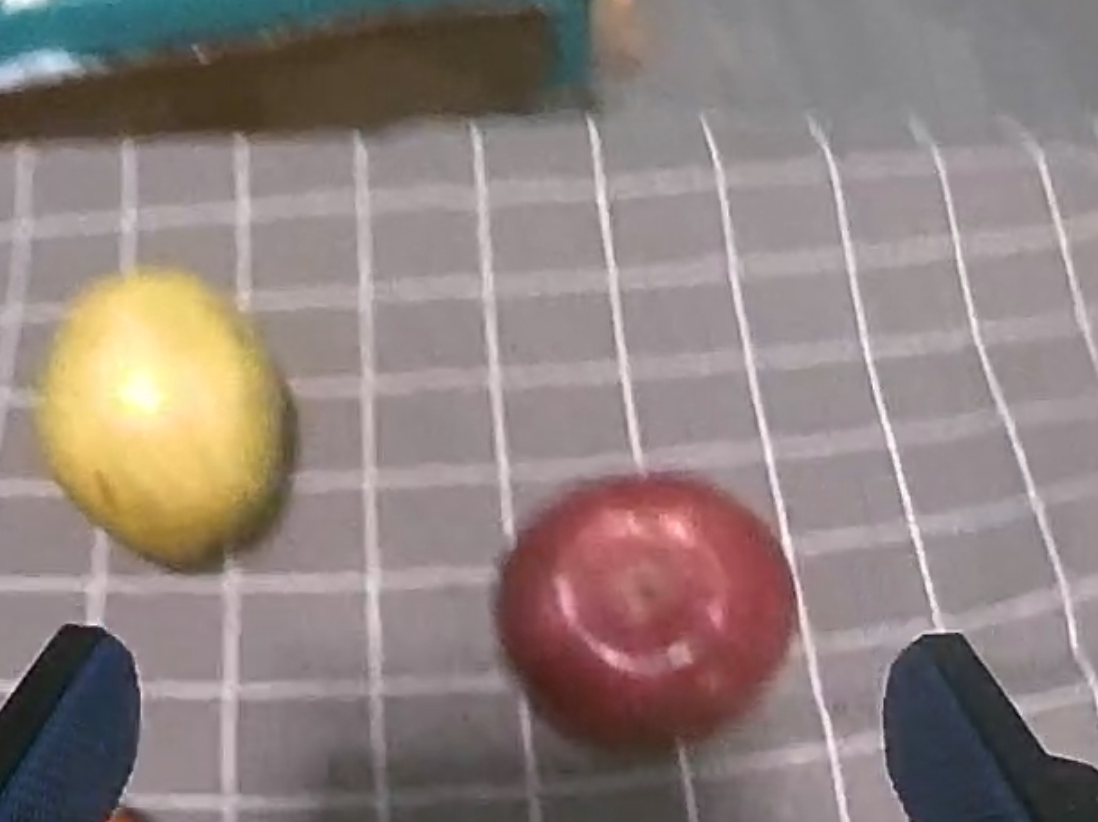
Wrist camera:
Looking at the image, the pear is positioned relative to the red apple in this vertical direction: up.
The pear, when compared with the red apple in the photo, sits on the left.
